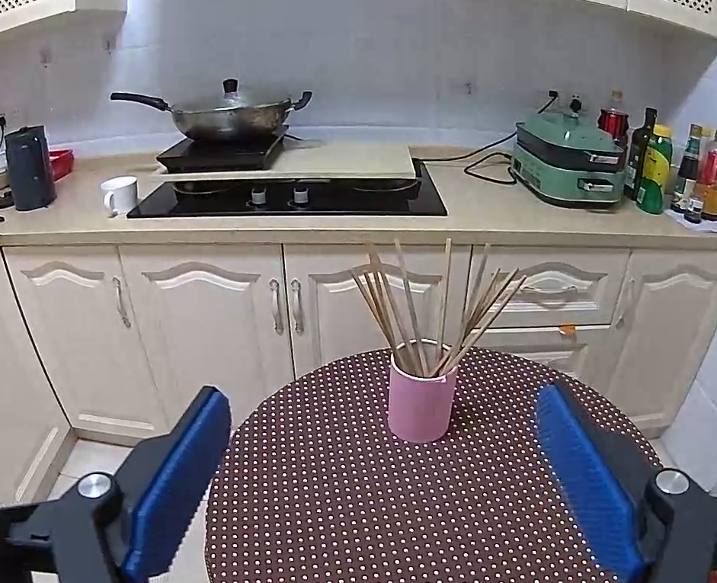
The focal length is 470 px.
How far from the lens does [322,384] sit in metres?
0.679

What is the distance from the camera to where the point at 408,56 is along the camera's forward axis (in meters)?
1.298

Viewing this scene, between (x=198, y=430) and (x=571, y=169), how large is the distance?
1130 millimetres

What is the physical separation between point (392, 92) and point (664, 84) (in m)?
0.975

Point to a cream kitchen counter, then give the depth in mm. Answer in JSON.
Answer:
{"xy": [503, 225], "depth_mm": 983}

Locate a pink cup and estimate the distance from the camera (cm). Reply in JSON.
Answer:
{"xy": [420, 402], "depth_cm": 54.1}

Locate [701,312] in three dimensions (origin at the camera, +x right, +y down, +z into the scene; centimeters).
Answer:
(96.9, 7.5, 107.9)

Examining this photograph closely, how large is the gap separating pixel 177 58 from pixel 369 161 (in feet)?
2.497

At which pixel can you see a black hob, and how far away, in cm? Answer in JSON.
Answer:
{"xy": [289, 199], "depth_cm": 107.6}

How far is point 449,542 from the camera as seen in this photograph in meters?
0.447

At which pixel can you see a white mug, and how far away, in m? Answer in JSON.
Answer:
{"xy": [120, 197], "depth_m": 1.023}

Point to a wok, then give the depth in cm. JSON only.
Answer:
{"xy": [228, 115], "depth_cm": 103.3}

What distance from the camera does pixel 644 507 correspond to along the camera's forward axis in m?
0.074

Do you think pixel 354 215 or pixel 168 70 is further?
pixel 168 70

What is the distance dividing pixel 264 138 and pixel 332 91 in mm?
368

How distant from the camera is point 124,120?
4.576 feet

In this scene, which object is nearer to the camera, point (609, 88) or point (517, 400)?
point (517, 400)

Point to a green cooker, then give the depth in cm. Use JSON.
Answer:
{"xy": [571, 164], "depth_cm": 102.7}

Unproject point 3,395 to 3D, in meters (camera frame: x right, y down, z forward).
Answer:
(-0.978, 0.300, 0.999)

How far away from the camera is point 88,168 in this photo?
1.429 metres

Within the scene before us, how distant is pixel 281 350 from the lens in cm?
113.1

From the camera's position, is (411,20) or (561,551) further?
(411,20)

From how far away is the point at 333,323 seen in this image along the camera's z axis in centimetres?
109.0
